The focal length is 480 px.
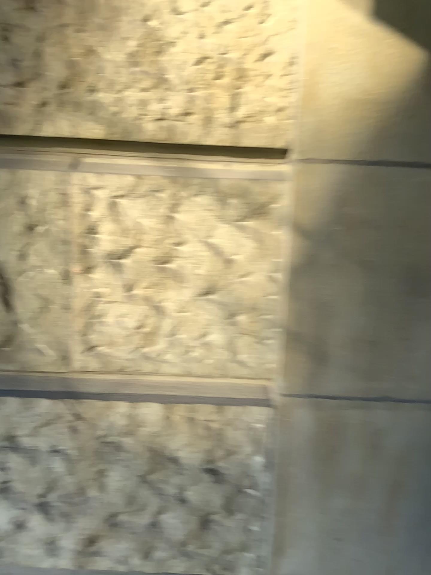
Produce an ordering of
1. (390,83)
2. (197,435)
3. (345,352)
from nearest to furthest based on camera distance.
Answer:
1. (390,83)
2. (345,352)
3. (197,435)

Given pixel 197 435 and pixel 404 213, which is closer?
pixel 404 213

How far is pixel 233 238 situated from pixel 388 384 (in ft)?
1.54

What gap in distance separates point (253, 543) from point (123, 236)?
79 cm

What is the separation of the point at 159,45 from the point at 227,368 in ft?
2.30

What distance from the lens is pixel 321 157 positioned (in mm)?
971

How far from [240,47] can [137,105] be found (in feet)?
0.79

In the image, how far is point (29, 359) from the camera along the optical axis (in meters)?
1.09

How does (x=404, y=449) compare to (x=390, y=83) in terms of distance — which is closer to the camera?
(x=390, y=83)

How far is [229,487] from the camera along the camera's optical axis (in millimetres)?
1126

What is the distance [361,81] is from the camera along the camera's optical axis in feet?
3.09

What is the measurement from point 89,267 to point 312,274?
0.48m

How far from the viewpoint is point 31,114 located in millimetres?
995

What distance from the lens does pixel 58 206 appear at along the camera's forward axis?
102 centimetres

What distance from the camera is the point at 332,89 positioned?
0.95m

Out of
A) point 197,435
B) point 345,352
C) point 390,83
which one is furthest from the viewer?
point 197,435

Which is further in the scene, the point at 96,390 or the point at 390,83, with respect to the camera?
the point at 96,390

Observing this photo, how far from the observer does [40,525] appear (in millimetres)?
1153

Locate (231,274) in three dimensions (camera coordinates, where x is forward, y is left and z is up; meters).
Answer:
(1.04, -0.04, 0.02)

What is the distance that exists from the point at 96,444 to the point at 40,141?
2.32ft

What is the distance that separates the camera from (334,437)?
107 cm

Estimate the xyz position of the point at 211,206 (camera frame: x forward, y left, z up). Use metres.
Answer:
(1.02, 0.01, 0.16)

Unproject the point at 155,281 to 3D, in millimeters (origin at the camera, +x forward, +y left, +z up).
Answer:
(1048, 132, 1)
